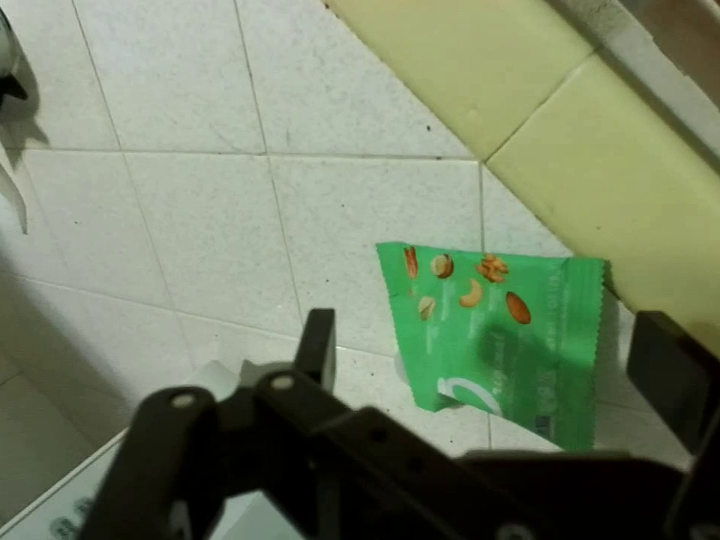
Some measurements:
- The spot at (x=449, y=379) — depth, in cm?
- 23.9 centimetres.
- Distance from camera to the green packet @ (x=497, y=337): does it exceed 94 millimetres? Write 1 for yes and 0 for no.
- 1
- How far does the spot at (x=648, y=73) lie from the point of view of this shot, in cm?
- 27.1 centimetres.
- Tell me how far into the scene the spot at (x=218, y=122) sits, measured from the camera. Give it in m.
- 0.281 metres.
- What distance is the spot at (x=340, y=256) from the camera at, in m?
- 0.281 metres.
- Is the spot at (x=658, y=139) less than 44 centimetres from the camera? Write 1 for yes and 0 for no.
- 1
